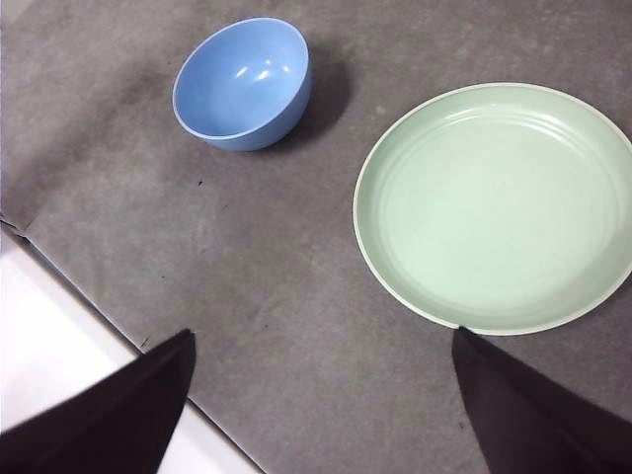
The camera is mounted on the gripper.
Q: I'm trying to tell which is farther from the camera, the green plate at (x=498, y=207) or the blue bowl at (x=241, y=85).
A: blue bowl
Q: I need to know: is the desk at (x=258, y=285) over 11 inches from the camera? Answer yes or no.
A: Yes.
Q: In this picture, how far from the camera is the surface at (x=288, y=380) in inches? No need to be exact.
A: 13
